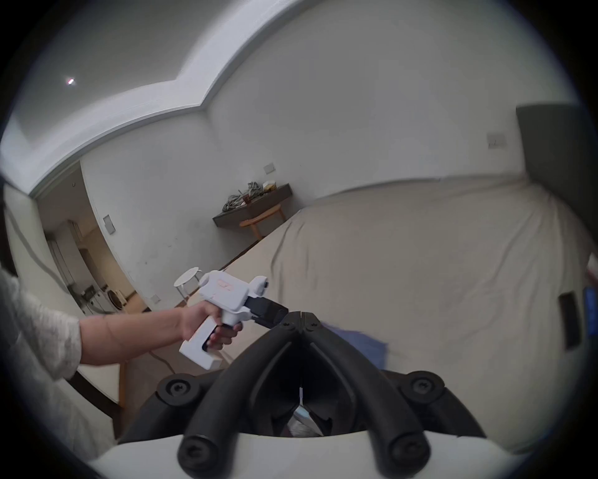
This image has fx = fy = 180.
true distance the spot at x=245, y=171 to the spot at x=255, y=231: 113.3 centimetres
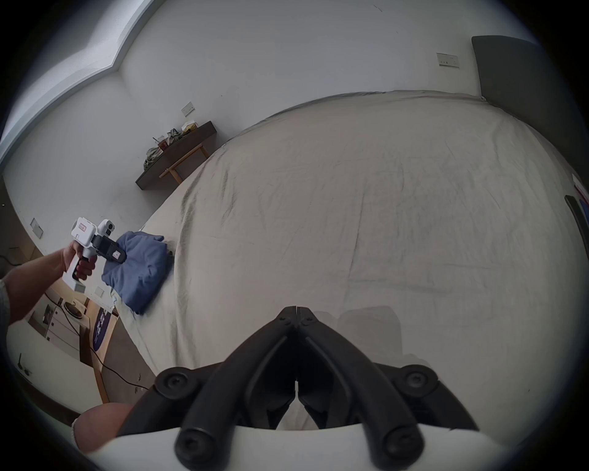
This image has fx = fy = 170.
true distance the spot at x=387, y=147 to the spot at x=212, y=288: 40.2 centimetres
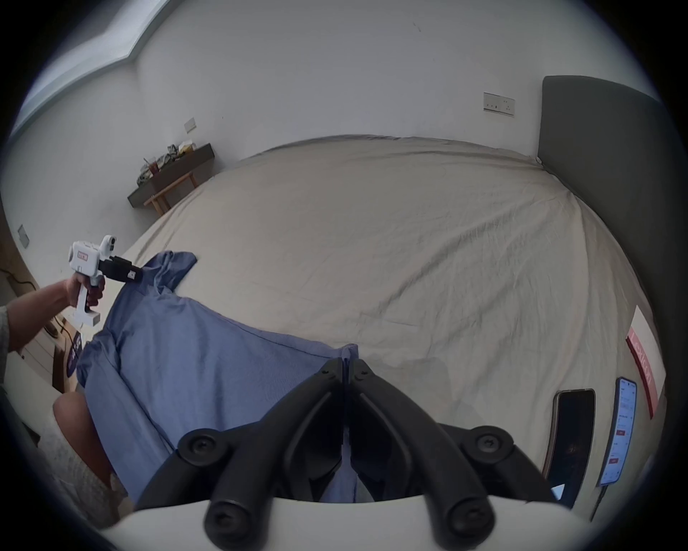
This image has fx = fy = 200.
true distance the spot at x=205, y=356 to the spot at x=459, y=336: 31.2 centimetres
